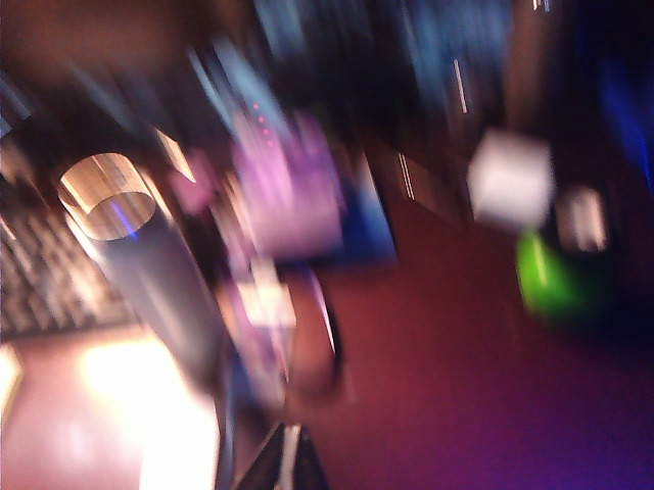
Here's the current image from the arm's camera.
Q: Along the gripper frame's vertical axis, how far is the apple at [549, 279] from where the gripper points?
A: down by 14.8 cm
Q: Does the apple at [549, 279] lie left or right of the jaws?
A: right
